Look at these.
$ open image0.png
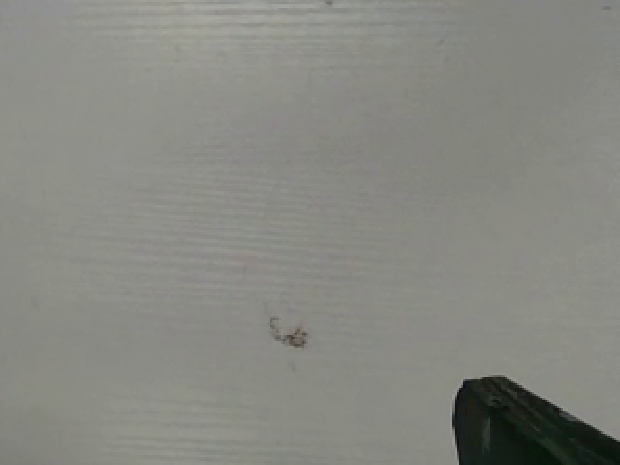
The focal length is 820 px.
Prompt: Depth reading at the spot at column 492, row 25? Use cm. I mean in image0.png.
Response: 31.6 cm.

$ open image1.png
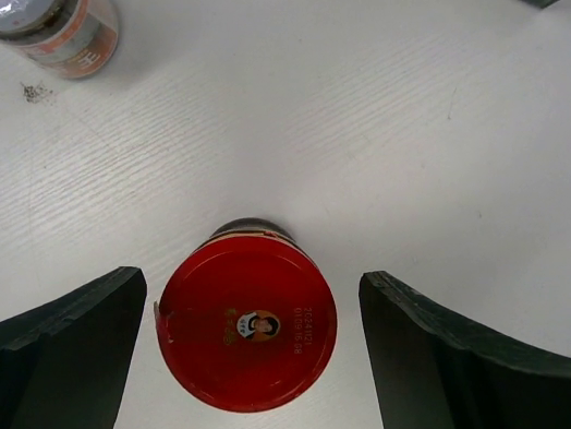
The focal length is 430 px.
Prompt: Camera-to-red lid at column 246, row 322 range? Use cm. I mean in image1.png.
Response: 15.0 cm.

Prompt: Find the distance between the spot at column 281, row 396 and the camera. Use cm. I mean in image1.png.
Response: 15.3 cm.

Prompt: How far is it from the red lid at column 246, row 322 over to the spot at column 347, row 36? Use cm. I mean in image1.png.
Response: 20.8 cm.

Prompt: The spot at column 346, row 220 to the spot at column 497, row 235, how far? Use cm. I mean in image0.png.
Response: 5.7 cm.

